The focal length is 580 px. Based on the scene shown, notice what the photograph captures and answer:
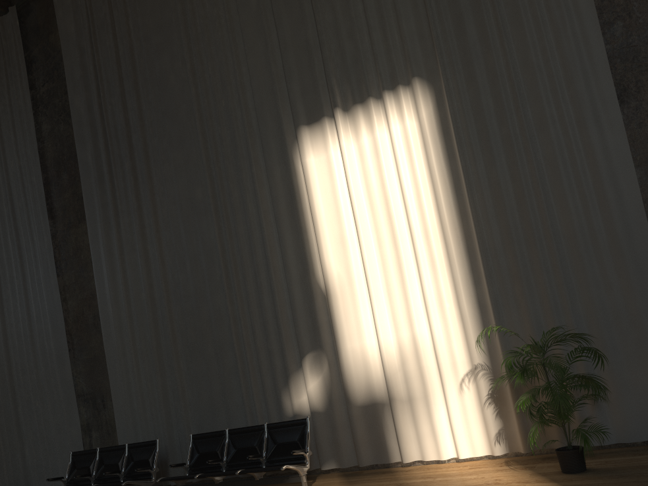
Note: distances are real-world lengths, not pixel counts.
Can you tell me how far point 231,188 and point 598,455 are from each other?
5.57 meters

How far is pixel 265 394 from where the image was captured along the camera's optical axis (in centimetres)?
757

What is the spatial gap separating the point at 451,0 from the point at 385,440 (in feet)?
16.7

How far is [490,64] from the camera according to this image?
6619 mm

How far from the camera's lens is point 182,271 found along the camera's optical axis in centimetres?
850

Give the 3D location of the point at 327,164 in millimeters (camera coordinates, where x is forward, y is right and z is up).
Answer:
(7503, 42, 974)

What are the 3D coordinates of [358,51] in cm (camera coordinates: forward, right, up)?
(741, 42, 230)

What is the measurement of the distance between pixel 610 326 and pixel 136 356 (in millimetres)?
6567

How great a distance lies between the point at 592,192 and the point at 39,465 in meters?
9.60

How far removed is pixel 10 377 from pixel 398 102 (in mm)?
8267

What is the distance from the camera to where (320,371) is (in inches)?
285

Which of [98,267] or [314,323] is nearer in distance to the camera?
[314,323]

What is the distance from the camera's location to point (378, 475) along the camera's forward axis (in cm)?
652

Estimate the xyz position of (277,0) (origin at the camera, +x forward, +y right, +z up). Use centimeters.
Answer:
(808, -61, 314)

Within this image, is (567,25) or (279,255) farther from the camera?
(279,255)

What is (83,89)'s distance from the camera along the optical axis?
9.85 meters

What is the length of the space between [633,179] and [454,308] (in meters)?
2.18

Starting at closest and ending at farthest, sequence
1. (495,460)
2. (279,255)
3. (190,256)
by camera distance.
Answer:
(495,460) < (279,255) < (190,256)

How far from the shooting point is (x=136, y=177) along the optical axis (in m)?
9.17

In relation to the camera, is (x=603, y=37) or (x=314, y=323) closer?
(x=603, y=37)

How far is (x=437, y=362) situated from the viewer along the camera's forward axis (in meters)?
6.51

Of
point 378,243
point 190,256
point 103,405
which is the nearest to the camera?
point 378,243

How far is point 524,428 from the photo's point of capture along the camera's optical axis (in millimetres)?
5921
